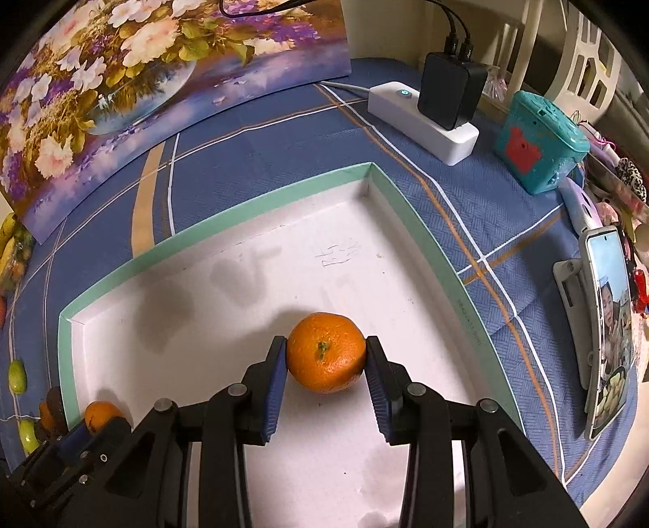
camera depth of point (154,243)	165 millimeters.
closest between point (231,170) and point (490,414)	Point (490,414).
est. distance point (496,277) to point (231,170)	226 millimeters.
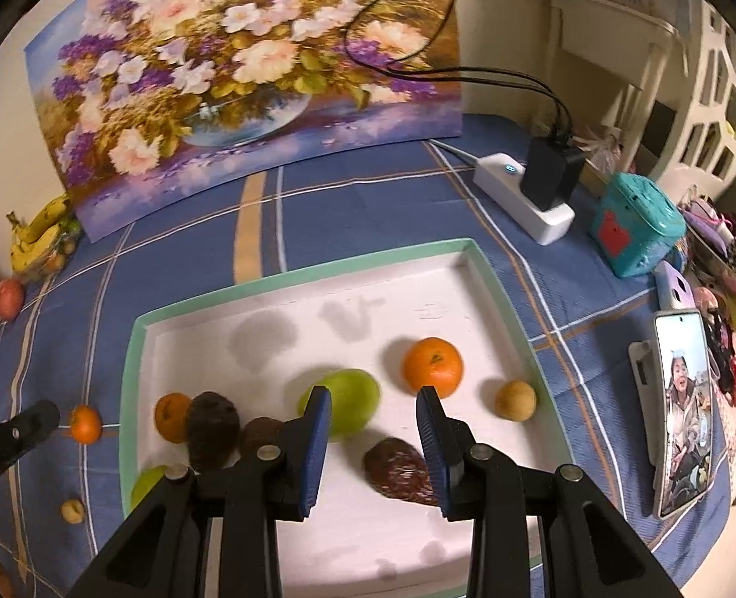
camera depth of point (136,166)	296 millimeters.
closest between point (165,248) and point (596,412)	Point (596,412).
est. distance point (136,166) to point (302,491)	437 millimeters.
